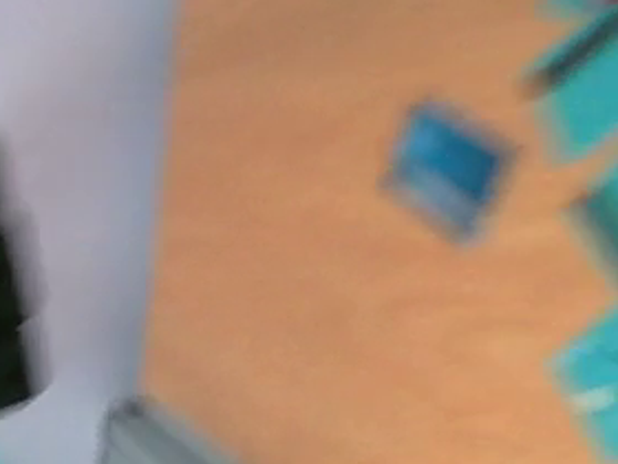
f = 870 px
Could you estimate how far the spot at pixel [3, 34] is from the camera in millimetres?
=> approx. 784 mm
Give me the range from the camera to the spot at pixel [142, 352]. (Unit: millimetres)
=> approx. 810 mm
Which is the closer of the two, the spot at pixel [347, 286] or the spot at pixel [546, 1]?
=> the spot at pixel [546, 1]
How far into the scene is the spot at pixel [574, 82], counting from the camera in millimetres?
=> approx. 402 mm
How far does the spot at pixel [471, 429] lie from the point of view of this shot in millimetres?
=> approx. 441 mm
What's the distance to the spot at pixel [548, 343] from the camera position in millimetres?
=> approx. 405 mm
